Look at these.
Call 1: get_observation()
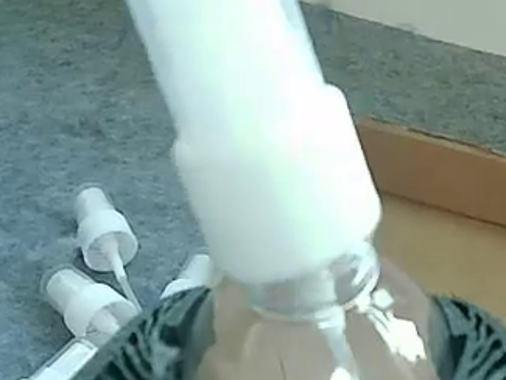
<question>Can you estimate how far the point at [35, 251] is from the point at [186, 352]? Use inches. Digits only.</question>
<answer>9.5</answer>
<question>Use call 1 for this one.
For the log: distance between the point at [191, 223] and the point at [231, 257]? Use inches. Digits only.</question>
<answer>9.9</answer>
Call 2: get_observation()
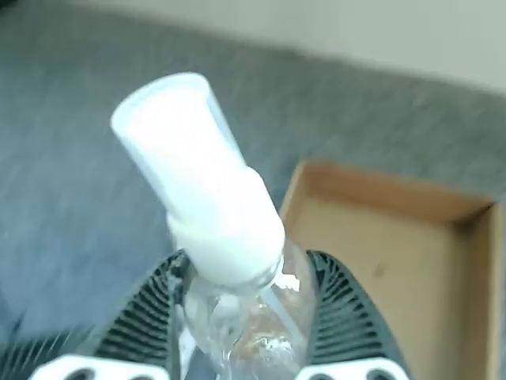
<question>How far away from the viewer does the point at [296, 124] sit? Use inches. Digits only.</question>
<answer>14.8</answer>
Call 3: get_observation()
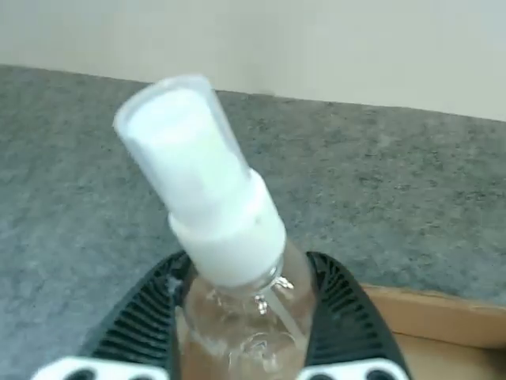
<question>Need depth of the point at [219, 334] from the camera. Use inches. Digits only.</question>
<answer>4.0</answer>
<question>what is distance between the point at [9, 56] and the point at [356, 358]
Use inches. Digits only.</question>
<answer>17.3</answer>
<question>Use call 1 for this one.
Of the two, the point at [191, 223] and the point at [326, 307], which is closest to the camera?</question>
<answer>point at [326, 307]</answer>
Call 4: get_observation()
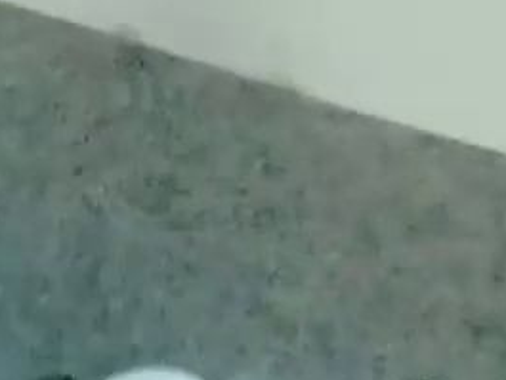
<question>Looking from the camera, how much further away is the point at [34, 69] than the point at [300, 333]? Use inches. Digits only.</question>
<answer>2.4</answer>
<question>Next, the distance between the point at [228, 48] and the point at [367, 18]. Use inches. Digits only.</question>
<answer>2.2</answer>
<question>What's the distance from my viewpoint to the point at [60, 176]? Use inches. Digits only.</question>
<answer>11.3</answer>
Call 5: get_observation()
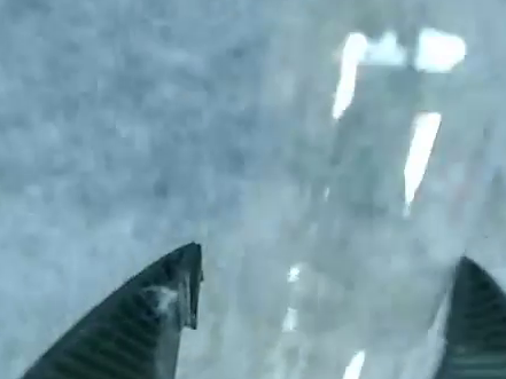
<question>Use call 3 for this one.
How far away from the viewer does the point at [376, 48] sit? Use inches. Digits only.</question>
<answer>9.3</answer>
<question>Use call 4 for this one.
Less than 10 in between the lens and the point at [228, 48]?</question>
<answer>No.</answer>
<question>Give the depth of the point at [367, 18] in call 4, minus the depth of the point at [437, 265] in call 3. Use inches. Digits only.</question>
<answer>3.7</answer>
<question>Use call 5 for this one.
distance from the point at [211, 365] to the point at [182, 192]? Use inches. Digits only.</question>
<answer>2.2</answer>
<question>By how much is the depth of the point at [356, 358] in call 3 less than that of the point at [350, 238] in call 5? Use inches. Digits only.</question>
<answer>2.1</answer>
